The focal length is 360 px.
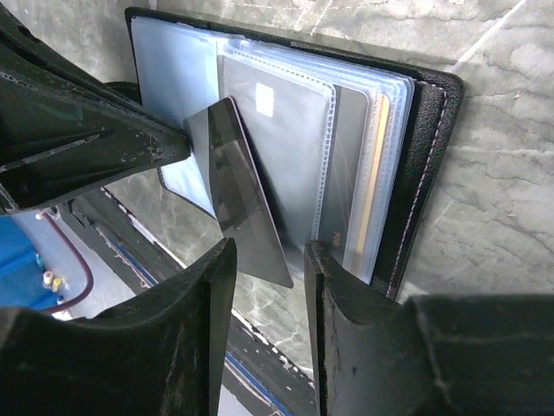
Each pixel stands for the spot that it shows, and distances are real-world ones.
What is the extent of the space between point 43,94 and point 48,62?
0.065 feet

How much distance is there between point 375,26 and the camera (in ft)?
0.344

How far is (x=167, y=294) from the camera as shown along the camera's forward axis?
0.290 ft

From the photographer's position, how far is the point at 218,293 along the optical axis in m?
0.117

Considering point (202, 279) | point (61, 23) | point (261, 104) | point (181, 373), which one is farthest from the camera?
point (61, 23)

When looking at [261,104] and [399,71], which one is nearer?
[399,71]

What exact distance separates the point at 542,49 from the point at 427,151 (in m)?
0.036

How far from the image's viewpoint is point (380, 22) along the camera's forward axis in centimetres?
10.3

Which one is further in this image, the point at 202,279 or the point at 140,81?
the point at 140,81

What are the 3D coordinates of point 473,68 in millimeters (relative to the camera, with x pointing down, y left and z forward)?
(-38, -53, 93)

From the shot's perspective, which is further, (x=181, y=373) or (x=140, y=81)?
(x=140, y=81)

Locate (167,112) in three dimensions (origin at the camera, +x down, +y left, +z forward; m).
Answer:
(-0.048, 0.056, 0.180)

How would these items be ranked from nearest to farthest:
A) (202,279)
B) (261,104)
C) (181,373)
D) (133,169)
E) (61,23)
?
(181,373)
(202,279)
(261,104)
(133,169)
(61,23)

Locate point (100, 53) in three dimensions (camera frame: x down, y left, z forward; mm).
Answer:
(-93, 107, 214)

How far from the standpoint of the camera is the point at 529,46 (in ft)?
0.276

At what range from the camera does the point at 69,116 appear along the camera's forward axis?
14.9cm

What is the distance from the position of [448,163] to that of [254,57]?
2.94 inches

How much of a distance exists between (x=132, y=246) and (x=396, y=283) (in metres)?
0.258

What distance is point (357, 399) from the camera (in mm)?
64

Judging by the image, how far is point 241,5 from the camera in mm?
133

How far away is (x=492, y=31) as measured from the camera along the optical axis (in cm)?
8.7

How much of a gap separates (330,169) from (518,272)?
0.068m
